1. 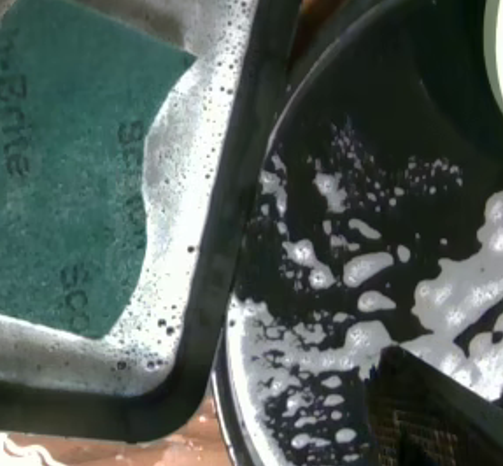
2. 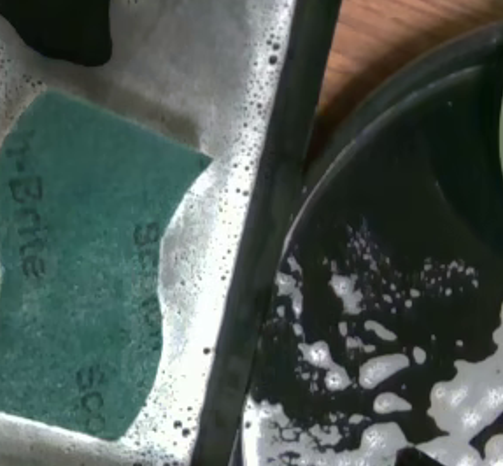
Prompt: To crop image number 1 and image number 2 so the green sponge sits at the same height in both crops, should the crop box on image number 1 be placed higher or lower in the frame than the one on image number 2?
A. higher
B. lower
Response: A

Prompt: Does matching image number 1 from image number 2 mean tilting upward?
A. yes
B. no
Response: B

